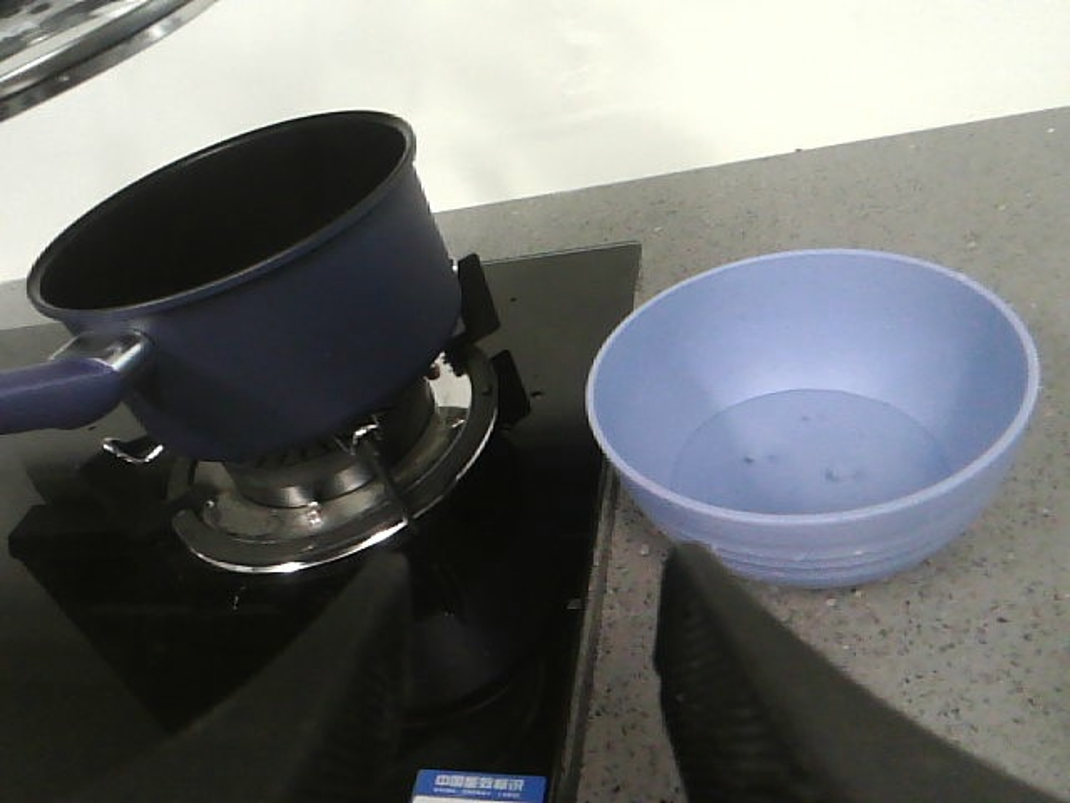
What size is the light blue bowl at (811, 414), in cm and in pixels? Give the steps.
True span ≈ 13.4 cm
Edges: (589, 418), (1027, 418)
Span in pixels = 1027 - 589 = 438 px
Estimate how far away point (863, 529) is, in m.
0.236
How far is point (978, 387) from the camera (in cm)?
29.5
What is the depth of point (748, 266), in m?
0.349
